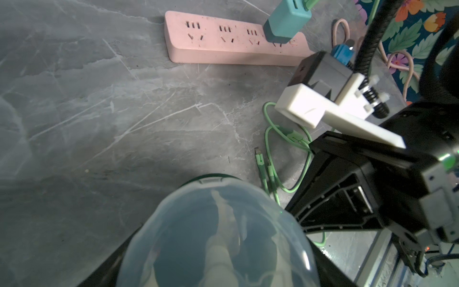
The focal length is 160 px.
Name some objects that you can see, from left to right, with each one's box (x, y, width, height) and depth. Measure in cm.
pink power strip: [165, 11, 148, 55]; 18.2 cm
green charging cable: [255, 102, 71, 145]; 25.3 cm
green charging cable: [255, 147, 14, 49]; 21.6 cm
teal charger: [263, 0, 55, 44]; 19.7 cm

